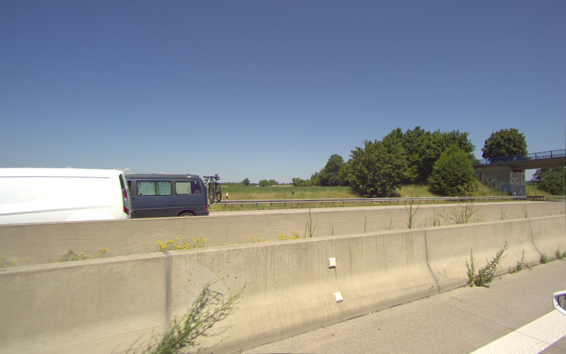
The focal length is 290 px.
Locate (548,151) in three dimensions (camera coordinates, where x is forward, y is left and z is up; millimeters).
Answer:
(45444, -41180, 4219)

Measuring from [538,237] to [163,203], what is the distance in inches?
328

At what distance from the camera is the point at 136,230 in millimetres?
4315

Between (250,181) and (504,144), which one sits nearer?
(250,181)

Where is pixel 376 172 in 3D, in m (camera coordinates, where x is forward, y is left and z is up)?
(37.13, -11.65, 0.80)

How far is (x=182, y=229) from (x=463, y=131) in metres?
67.0

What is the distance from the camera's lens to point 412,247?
162 inches

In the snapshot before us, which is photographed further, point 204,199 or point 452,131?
point 452,131

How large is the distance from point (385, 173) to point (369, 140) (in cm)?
513

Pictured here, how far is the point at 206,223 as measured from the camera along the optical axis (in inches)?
191

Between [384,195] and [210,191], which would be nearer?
[210,191]

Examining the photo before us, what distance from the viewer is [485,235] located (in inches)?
202

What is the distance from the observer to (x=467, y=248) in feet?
15.3

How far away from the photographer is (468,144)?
57.9 meters

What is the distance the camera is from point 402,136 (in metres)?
72.9

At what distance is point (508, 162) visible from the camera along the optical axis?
173 ft

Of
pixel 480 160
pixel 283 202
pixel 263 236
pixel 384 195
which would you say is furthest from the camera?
pixel 480 160

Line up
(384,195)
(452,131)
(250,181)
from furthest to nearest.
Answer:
(452,131)
(384,195)
(250,181)

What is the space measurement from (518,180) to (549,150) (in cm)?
1128

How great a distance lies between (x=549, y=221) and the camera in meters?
6.64

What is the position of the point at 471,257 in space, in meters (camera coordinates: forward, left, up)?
(4.70, -3.03, -1.22)

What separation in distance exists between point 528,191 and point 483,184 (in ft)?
36.1

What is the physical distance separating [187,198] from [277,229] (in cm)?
272
